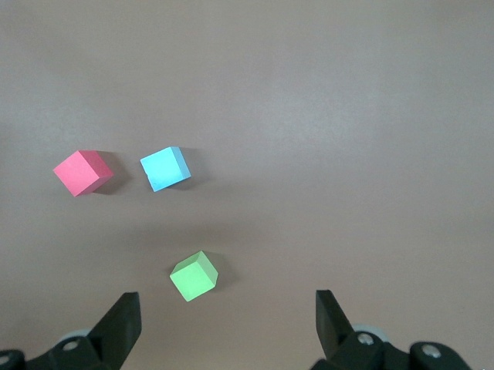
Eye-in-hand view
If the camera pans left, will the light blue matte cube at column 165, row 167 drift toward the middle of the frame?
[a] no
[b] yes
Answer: b
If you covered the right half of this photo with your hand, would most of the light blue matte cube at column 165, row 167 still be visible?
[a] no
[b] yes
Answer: b
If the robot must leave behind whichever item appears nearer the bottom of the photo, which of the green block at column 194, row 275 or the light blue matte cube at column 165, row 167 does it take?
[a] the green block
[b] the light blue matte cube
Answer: b
